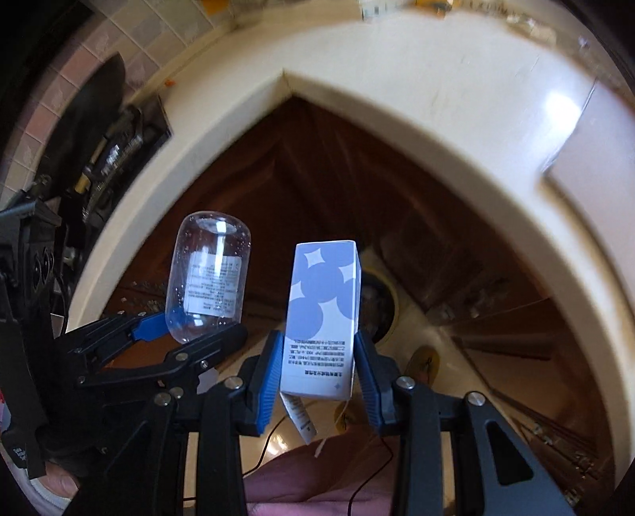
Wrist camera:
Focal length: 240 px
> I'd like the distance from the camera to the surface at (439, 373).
From the viewpoint of this photo, the surface at (439, 373) is 26.4 in away.
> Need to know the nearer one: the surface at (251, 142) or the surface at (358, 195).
Comparing the surface at (251, 142) and the surface at (358, 195), the smaller distance from the camera belongs to the surface at (251, 142).
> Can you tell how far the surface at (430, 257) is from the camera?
In camera coordinates, the surface at (430, 257) has a depth of 11.5 in.
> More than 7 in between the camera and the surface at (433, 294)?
Yes.
